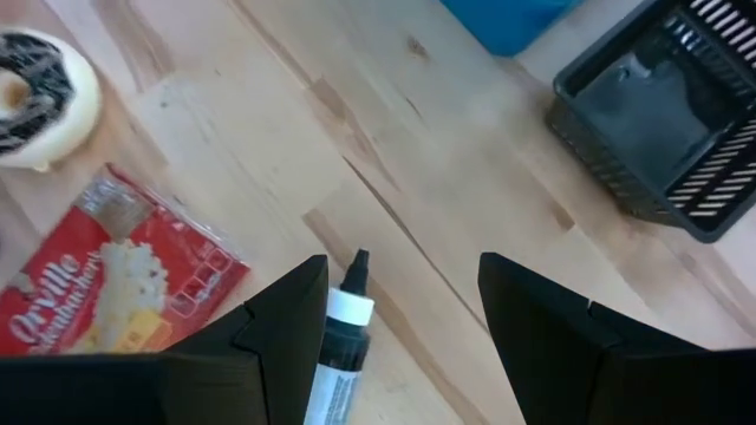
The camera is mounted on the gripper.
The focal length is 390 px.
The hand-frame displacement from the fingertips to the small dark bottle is 0.027 m left, 0.080 m down and 0.064 m forward.
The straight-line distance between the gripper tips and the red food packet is 0.185 m.
